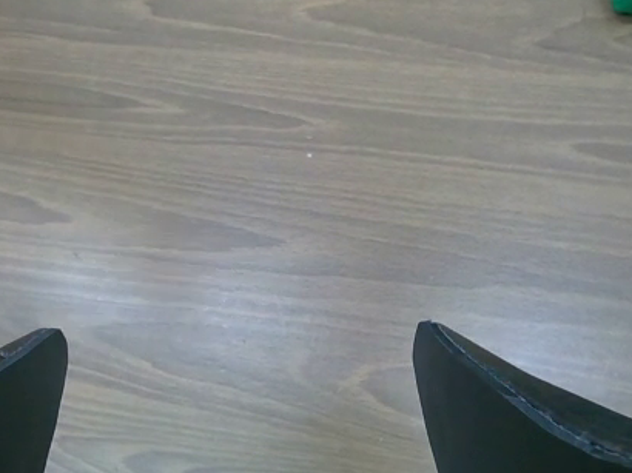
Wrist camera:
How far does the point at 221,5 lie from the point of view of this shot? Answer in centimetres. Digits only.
38.4
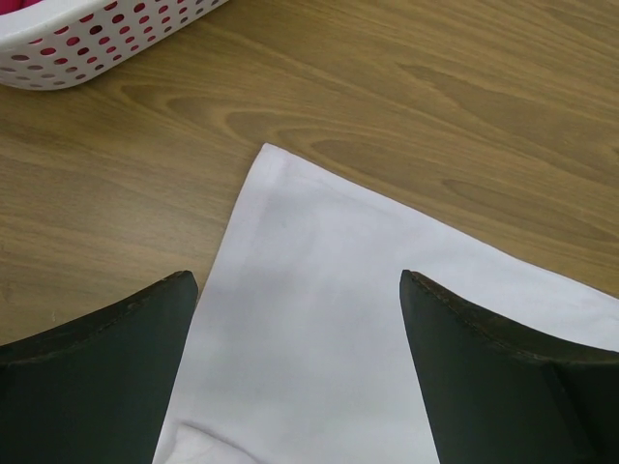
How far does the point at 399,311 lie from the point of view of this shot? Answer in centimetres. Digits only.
24.6
